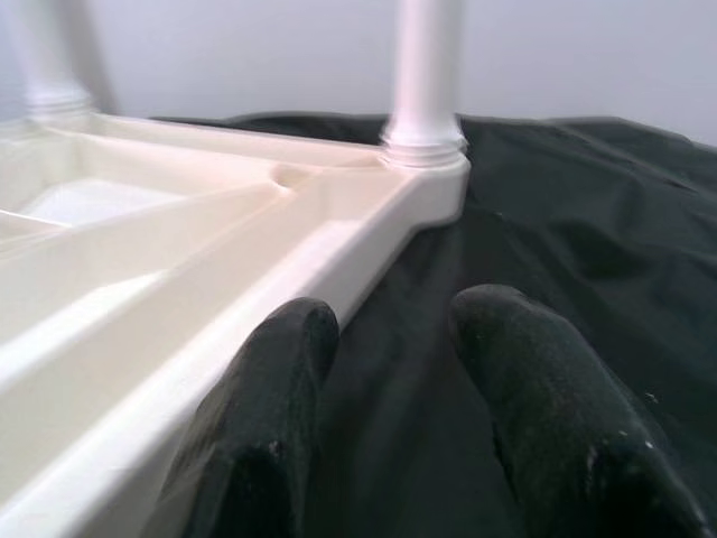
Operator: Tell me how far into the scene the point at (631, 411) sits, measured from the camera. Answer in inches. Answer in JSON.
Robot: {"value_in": 2.4}
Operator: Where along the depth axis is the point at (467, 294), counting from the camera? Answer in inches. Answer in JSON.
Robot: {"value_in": 3.8}
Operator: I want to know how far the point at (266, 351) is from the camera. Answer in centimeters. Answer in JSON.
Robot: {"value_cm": 7.1}
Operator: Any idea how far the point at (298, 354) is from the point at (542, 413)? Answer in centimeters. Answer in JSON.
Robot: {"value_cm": 3.7}
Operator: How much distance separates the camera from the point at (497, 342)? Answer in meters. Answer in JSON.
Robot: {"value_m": 0.079}
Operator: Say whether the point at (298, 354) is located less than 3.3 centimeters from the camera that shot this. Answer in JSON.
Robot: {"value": false}
